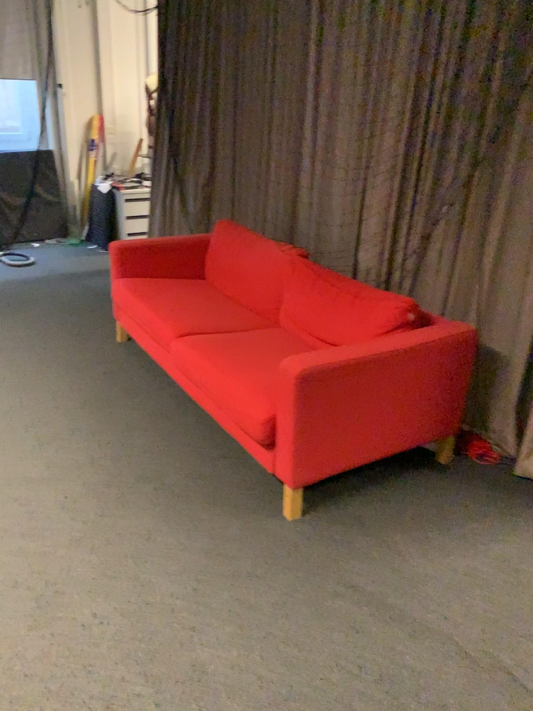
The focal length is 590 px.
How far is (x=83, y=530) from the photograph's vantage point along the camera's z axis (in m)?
2.13

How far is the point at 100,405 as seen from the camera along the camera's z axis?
2.99 meters

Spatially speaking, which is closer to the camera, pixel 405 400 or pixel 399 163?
pixel 405 400

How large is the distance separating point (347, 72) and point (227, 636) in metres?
2.72

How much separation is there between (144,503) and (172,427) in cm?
57

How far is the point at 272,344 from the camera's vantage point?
2758 millimetres

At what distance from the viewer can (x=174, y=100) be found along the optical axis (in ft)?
15.1

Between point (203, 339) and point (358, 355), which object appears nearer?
point (358, 355)

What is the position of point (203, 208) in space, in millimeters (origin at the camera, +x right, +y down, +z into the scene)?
(-489, -1085, 4602)

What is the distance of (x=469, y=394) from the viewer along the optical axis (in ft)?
8.65

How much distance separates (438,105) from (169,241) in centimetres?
181

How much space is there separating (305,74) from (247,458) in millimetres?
2255

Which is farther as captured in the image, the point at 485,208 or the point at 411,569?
the point at 485,208

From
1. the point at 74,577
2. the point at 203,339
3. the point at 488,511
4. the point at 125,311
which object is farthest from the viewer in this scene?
the point at 125,311

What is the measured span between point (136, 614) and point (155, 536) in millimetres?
346

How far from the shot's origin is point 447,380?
7.81ft

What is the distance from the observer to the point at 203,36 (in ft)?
14.0

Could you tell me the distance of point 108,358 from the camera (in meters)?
3.53

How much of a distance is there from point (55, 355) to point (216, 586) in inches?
82.8

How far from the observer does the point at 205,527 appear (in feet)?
7.14

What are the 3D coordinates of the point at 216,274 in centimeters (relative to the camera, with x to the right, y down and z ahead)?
(-30, -45, 363)

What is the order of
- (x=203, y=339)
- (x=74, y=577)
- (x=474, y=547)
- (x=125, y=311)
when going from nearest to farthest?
(x=74, y=577) < (x=474, y=547) < (x=203, y=339) < (x=125, y=311)

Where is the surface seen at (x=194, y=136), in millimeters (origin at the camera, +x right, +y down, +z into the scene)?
(-543, -1615, 4512)
